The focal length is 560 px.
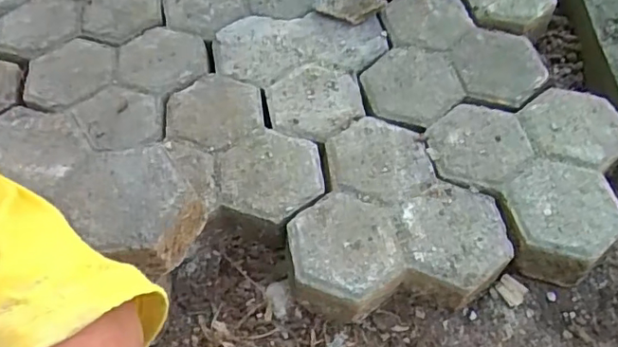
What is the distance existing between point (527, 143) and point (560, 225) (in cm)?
9.0

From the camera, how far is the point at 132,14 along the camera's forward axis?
2.171ft

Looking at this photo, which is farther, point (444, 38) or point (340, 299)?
point (444, 38)

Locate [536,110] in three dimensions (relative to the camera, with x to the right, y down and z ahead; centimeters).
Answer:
(22.8, -6.3, 56.0)

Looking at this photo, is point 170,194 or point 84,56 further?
point 84,56

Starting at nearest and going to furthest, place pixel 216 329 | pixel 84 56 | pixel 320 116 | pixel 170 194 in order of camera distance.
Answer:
pixel 170 194, pixel 216 329, pixel 320 116, pixel 84 56

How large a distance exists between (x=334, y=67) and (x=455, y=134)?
0.149 meters

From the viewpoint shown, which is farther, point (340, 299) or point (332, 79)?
point (332, 79)

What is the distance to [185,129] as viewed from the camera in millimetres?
557

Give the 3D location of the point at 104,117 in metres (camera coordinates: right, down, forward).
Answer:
(-0.209, -0.058, 0.574)

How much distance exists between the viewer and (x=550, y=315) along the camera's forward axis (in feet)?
1.670

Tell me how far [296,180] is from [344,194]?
47 mm

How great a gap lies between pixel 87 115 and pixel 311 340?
0.322 metres

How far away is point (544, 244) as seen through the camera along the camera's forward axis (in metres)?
0.481

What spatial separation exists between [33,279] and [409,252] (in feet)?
1.170

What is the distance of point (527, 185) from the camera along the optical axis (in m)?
0.512

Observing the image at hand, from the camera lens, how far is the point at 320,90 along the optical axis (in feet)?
1.925

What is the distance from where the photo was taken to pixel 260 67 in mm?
610

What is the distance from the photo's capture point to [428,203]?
51.0 centimetres

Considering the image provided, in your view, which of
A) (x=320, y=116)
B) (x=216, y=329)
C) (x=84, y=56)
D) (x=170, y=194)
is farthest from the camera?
(x=84, y=56)

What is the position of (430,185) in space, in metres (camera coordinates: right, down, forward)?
(0.113, 0.011, 0.521)

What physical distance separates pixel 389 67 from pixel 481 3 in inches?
5.30

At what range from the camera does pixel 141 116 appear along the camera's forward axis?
0.572 meters
